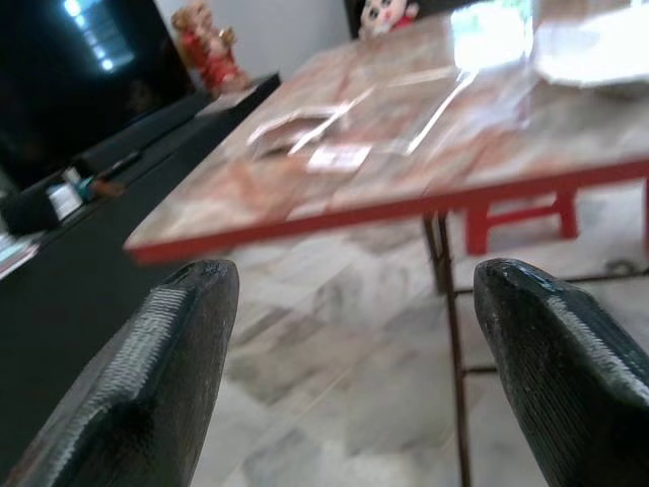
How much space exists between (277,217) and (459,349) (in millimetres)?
628

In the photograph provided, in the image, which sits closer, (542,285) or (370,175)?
(542,285)

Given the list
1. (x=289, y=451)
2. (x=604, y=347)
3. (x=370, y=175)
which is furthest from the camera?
(x=289, y=451)

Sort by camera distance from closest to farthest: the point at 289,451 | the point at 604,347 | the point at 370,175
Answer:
the point at 604,347 < the point at 370,175 < the point at 289,451

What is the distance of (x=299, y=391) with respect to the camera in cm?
108.7

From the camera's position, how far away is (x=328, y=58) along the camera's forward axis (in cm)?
97.0

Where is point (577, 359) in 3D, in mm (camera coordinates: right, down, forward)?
(38, 18, 62)

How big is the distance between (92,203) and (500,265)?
1.183m

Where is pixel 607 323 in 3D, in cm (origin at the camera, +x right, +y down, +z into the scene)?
(4.5, 1.4, 6.5)

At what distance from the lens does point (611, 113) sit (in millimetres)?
304

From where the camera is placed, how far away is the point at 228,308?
9.8 cm

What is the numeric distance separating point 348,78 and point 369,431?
0.759 meters

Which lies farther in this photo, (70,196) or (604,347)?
(70,196)

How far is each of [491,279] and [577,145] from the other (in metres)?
0.244

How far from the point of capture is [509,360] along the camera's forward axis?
3.33 inches

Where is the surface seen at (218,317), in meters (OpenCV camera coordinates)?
(-0.023, 0.017, 0.087)

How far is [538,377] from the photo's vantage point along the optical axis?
0.072 m

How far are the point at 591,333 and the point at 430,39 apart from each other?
880 millimetres

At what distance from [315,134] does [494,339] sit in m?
0.377

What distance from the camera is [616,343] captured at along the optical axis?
0.061 meters

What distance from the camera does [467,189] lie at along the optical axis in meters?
0.277

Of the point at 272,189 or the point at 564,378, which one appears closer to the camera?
the point at 564,378

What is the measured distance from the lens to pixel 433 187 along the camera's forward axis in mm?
289
